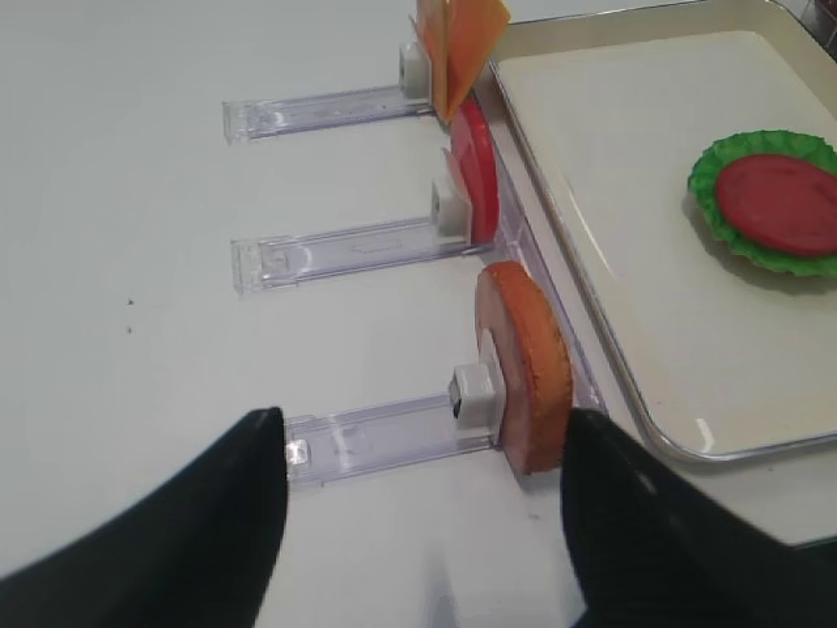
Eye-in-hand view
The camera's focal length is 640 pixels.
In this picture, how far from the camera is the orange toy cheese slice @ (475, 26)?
42.8 centimetres.
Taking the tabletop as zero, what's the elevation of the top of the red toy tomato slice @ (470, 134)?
8.0 centimetres.
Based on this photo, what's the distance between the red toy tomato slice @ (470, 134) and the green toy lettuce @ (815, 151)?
23.9 centimetres.
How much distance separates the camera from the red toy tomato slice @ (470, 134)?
35.5 centimetres.
